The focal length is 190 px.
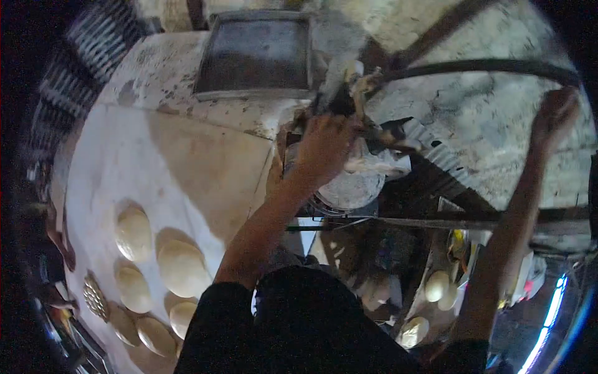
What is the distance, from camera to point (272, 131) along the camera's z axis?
0.594 meters

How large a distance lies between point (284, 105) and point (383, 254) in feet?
3.519

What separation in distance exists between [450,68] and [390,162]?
2.473 feet

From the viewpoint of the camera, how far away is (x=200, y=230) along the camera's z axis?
507 millimetres

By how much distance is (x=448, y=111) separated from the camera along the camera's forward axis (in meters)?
0.875

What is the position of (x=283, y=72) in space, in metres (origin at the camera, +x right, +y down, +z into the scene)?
(-0.099, -0.450, 0.578)

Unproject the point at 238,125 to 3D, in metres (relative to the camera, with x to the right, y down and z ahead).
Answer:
(-0.244, -0.242, 0.576)

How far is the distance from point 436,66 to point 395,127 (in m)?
0.617

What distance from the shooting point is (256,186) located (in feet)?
1.891

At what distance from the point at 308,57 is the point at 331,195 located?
0.512 m

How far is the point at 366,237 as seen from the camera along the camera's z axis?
4.236ft

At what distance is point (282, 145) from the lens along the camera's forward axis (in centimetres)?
58.9

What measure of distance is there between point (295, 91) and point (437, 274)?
3.529 feet

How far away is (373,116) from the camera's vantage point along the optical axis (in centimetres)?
126.6

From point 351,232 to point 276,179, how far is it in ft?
3.088

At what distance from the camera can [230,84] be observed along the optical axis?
1.844ft

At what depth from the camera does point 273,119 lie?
1.951ft

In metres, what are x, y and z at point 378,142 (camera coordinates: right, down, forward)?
(0.176, -0.145, 0.465)
